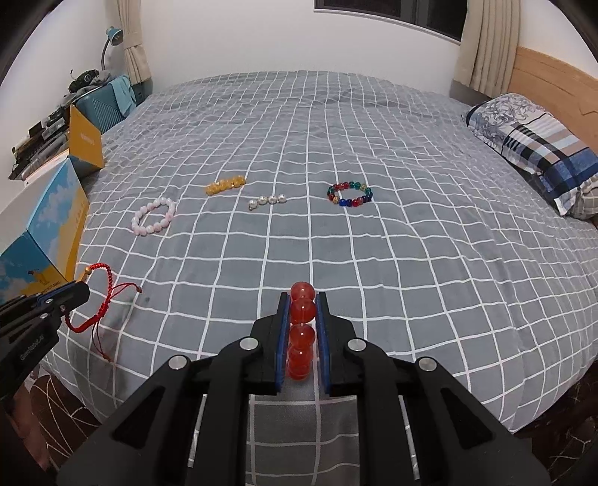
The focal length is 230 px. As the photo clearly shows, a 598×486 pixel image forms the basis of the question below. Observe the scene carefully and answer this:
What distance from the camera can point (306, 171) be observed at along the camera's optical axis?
0.375 m

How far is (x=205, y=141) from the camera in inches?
19.10

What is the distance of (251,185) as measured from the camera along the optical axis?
33.8cm

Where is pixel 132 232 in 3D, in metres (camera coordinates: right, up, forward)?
(-0.253, 0.017, 0.268)

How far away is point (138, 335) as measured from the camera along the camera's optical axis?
0.569ft

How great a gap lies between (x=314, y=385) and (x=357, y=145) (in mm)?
482

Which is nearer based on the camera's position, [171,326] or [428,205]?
[171,326]

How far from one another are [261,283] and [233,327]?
5.4 cm

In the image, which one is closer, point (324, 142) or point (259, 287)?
point (259, 287)

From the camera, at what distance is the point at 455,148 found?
55.5cm

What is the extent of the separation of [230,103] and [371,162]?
0.663 meters

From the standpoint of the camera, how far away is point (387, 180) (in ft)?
1.214

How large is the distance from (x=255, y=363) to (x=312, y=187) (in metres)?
0.301

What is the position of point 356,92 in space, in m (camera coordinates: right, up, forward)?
(0.209, 0.622, 0.786)

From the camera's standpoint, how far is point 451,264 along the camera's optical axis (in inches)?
9.75

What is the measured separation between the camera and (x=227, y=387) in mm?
53

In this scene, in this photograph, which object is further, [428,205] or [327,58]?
[327,58]
